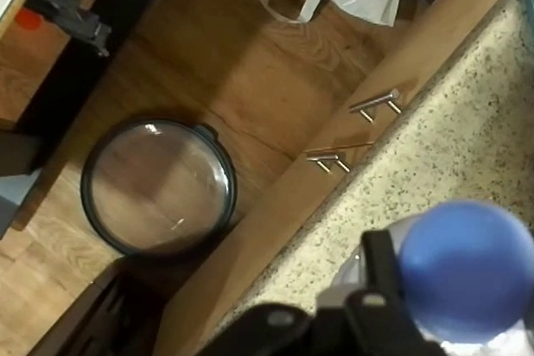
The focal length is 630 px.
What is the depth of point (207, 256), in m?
1.31
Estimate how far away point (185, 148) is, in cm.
128.0
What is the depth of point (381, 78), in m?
1.10
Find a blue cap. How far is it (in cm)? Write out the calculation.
Position in the image: (469, 265)
Edge pixels: (468, 201), (468, 342)
Span in the image = 342 − 201 = 141 px
Physical span ≈ 3.4 cm
Distance from the camera = focal length × physical span / span in the image = 630 × 3.4 / 141 = 15.2 cm
